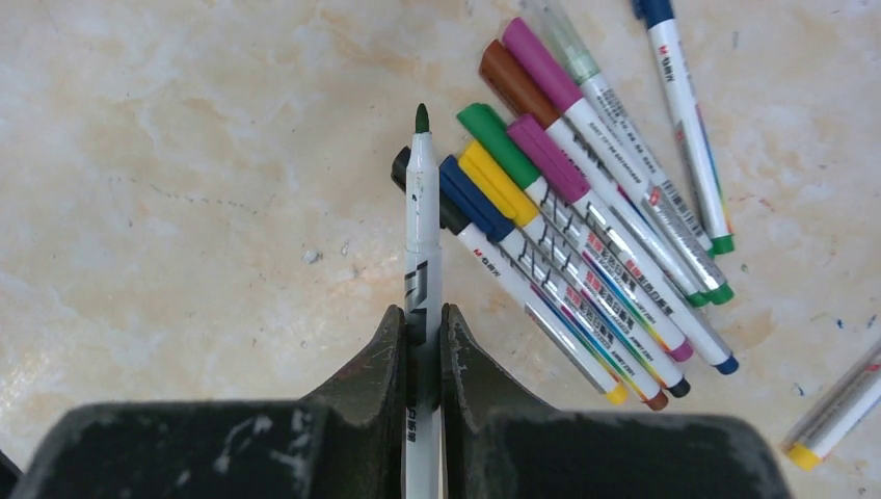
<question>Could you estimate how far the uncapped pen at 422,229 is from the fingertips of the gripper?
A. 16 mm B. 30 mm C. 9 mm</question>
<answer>B. 30 mm</answer>
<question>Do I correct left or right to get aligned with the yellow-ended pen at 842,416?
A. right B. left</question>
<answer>A. right</answer>
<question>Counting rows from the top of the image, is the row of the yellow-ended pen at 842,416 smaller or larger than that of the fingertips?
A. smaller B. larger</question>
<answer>B. larger</answer>
